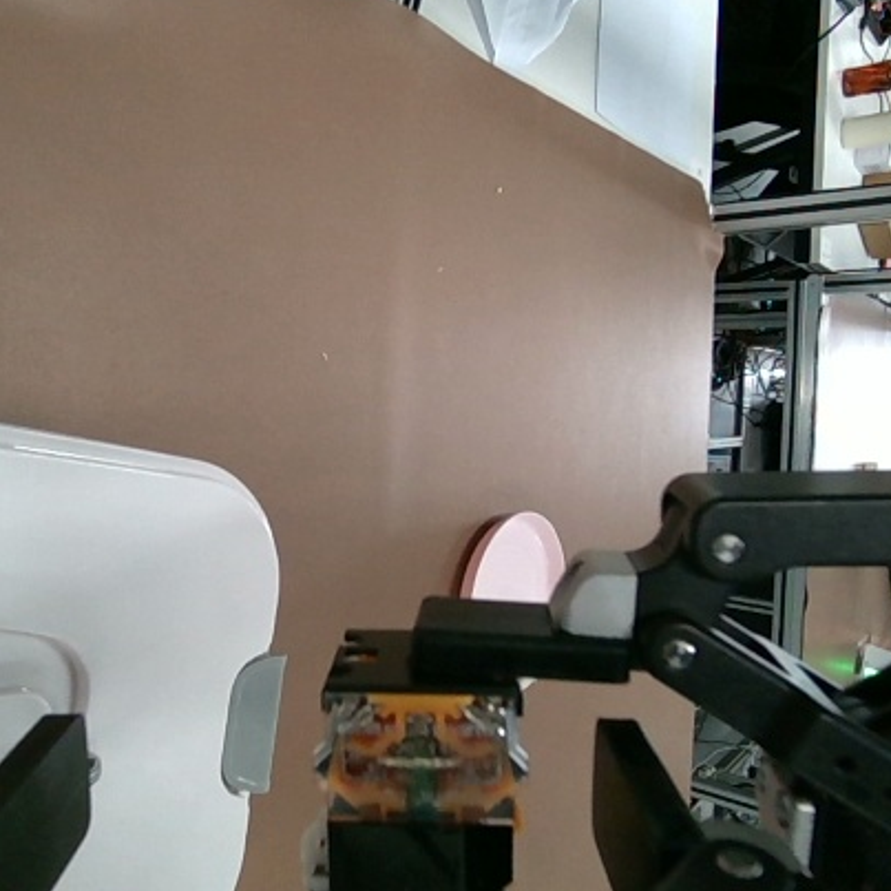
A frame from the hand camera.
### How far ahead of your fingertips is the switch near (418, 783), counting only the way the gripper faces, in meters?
0.017 meters

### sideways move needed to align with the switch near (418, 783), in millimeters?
16 millimeters right

